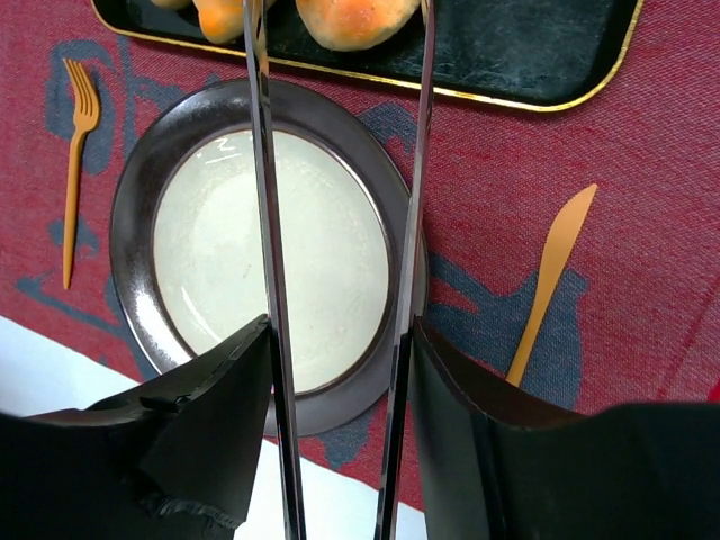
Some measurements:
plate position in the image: x=135, y=225
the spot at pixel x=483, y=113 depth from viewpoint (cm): 23.3
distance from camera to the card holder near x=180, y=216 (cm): not visible
